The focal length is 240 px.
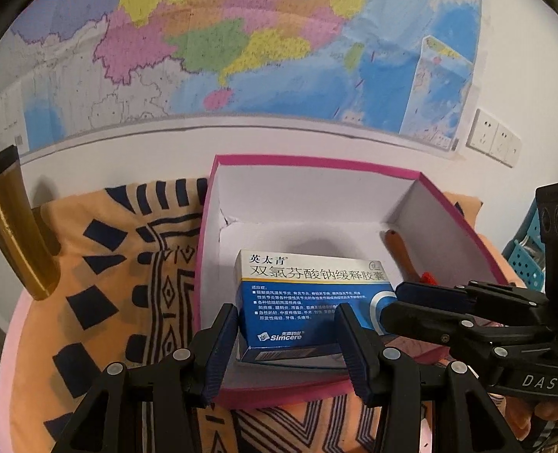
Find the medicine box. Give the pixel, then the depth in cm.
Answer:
[310, 304], 12.1 cm

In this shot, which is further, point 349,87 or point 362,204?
point 362,204

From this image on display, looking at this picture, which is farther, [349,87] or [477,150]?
[477,150]

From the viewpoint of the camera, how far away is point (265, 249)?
0.30m

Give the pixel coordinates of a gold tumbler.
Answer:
[14, 231]

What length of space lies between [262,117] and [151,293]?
257 millimetres

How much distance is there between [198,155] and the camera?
12.16 inches

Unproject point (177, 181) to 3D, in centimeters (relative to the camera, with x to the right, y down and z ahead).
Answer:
(-13.9, -6.4, 30.1)

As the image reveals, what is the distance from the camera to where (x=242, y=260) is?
0.13m

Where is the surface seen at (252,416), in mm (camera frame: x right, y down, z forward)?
(-24, 156, 150)

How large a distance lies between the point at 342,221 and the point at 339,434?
0.29 metres

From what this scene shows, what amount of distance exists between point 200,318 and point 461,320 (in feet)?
0.46

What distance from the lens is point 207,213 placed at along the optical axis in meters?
0.19

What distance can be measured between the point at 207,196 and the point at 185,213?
0.11 metres

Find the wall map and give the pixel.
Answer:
(248, 46)

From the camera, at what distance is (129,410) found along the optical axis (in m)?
0.05

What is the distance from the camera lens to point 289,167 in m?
0.28

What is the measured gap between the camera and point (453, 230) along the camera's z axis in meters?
0.24

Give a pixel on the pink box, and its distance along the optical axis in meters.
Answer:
(317, 162), 0.281 meters

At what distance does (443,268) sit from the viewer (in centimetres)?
26.0

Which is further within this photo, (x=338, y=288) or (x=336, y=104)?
(x=336, y=104)

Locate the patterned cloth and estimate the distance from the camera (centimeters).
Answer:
[105,285], 23.2 centimeters
